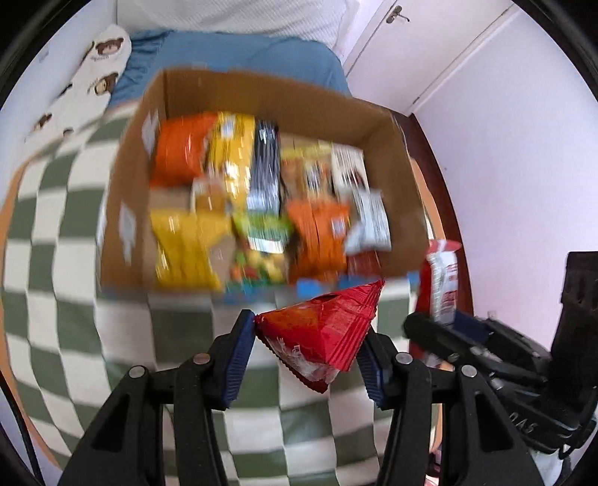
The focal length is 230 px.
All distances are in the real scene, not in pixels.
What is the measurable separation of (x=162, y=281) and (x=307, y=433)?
0.927 ft

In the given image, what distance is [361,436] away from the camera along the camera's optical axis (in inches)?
11.10

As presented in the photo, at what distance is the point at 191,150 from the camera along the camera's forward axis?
0.691ft

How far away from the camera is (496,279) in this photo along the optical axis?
123.2 centimetres

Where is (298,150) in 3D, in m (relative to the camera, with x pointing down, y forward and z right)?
(-0.144, 0.297, -0.004)

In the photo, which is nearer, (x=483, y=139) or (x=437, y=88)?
(x=483, y=139)

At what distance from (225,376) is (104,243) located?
0.145m

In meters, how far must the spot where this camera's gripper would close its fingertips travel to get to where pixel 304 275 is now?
0.140

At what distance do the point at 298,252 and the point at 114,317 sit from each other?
241mm

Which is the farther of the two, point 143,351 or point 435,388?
point 143,351

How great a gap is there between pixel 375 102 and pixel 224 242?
215.4cm

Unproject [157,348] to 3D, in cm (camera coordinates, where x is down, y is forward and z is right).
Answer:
(10.9, 21.4, -16.9)

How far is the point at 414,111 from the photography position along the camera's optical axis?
5.739ft

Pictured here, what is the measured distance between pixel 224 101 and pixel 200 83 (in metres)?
0.043

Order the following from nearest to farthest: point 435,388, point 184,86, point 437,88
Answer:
point 435,388 < point 184,86 < point 437,88

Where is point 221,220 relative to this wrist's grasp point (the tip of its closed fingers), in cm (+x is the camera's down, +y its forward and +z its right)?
(-6.9, 8.6, -7.9)

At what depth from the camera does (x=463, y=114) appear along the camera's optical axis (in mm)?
1267

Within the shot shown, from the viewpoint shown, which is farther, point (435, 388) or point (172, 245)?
point (172, 245)

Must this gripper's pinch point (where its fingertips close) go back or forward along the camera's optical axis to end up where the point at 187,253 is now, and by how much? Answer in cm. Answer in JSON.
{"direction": "forward", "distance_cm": 7.3}

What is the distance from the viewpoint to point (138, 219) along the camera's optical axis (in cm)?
20.0

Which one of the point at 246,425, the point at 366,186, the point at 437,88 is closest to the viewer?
the point at 246,425

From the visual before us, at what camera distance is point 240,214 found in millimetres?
252

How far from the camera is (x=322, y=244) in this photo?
9.89 inches

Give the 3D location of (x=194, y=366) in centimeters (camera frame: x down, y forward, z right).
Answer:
(4.1, 7.1, -3.9)

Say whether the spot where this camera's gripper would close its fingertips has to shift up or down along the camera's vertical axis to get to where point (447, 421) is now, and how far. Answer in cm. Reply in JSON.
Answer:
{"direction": "down", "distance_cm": 2.4}

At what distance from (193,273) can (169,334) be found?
88mm

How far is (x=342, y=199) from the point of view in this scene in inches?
11.10
